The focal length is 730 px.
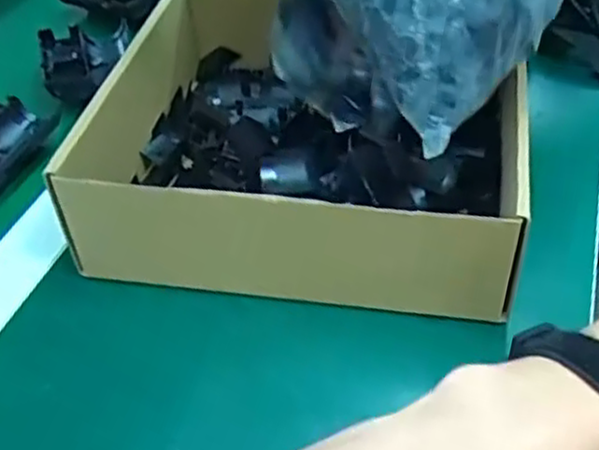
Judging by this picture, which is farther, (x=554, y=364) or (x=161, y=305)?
(x=161, y=305)

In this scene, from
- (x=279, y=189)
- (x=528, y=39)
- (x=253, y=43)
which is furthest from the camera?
(x=253, y=43)

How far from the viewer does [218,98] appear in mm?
521

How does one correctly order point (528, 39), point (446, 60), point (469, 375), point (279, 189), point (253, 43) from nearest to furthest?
point (469, 375)
point (446, 60)
point (528, 39)
point (279, 189)
point (253, 43)

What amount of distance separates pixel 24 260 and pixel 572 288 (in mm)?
443

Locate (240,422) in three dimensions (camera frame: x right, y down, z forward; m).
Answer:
(-0.028, 0.094, 0.350)

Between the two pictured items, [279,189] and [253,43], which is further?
[253,43]

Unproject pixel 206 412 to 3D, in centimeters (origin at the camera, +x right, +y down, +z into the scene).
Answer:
(-4.5, 9.1, 35.6)

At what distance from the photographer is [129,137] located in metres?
0.460

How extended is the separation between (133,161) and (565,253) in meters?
0.368

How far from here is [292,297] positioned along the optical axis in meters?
0.393

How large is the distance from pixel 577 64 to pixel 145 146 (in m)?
0.323

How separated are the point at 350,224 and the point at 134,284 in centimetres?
13.4

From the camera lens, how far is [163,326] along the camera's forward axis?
1.283ft

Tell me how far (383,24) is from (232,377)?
0.607 feet

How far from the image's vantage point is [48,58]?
56.5cm

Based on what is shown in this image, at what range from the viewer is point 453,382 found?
252mm

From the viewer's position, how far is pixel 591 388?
0.247m

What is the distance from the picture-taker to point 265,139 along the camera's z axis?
468mm

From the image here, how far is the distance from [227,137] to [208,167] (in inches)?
1.12

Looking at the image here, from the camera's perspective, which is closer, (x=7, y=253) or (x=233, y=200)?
(x=233, y=200)

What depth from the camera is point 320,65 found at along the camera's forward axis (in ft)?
1.250

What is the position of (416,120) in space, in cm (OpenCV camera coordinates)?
(5.4, -4.8, 33.7)
